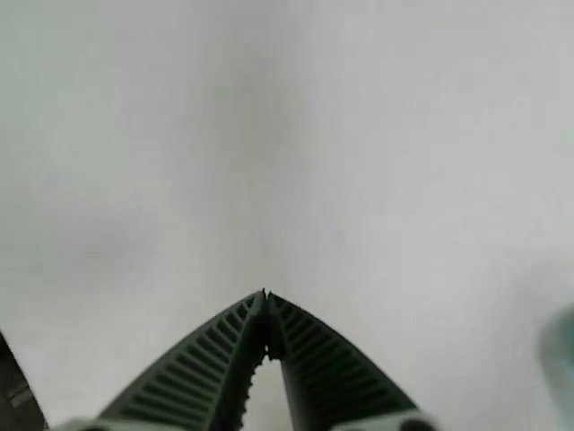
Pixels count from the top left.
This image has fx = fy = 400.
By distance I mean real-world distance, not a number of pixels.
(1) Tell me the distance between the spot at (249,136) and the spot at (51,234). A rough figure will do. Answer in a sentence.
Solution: The distance separating the spot at (249,136) and the spot at (51,234) is roughly 6 inches.
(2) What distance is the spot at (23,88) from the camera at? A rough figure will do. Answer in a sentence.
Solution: In camera coordinates, the spot at (23,88) has a depth of 11 inches.
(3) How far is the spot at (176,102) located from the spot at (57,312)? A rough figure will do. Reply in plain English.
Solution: Straight-line distance, the spot at (176,102) to the spot at (57,312): 6 inches.
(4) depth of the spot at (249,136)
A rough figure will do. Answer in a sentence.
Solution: Measured from the camera, the spot at (249,136) is 10 inches away.
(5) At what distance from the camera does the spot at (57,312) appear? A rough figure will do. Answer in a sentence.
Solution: The spot at (57,312) lies at roughly 10 inches from the camera.
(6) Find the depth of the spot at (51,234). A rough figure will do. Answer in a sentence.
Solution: The distance from the camera to the spot at (51,234) is 11 inches.
